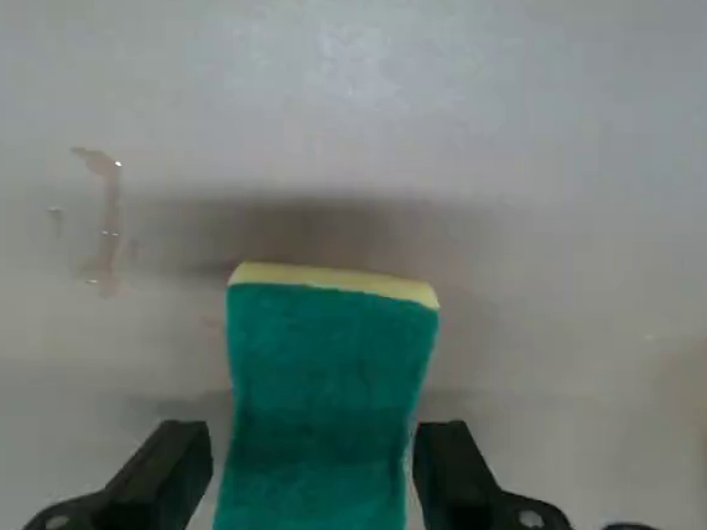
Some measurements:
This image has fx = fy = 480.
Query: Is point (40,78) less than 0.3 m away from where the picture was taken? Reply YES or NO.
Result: YES
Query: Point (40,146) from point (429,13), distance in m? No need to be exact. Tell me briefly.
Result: Roughly 0.14 m.
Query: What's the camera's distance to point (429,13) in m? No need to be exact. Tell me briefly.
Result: About 0.16 m.
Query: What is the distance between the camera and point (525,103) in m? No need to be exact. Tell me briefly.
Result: Close to 0.16 m.
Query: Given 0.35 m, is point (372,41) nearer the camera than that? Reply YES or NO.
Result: YES
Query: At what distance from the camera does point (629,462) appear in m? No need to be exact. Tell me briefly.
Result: That's 0.20 m.
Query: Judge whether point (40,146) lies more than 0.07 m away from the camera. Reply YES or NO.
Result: YES
